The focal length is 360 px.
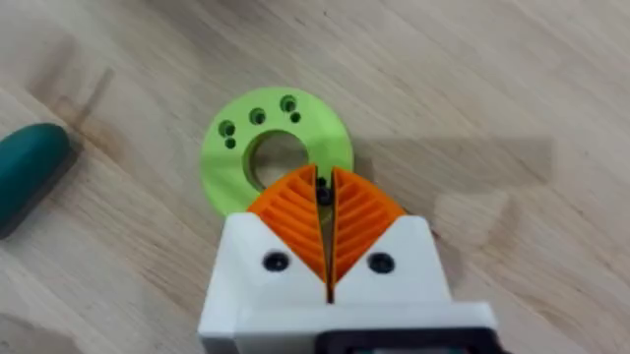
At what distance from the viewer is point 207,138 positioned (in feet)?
0.69

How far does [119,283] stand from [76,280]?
0.03 m

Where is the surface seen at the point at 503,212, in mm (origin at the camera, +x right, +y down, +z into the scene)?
(111, 25, 218)

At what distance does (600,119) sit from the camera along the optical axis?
0.22 metres

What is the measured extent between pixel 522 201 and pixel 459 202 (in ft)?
0.12

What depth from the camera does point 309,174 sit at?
18.8 cm

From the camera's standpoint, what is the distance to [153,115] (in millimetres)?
230

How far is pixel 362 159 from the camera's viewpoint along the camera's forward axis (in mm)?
222

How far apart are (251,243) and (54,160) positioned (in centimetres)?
15.2

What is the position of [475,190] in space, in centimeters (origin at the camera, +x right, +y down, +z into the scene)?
(9.5, 1.1, 21.9)

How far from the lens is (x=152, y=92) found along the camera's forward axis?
0.755 ft

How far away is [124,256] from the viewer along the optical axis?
23.0 cm

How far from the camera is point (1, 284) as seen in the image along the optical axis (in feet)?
0.77

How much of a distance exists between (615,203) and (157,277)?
28.4 cm

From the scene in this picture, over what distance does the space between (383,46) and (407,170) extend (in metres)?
0.08

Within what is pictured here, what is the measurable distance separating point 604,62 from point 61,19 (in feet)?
1.12

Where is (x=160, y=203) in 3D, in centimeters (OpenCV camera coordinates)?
(-10.1, 2.0, 22.9)

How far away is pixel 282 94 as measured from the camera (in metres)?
0.21
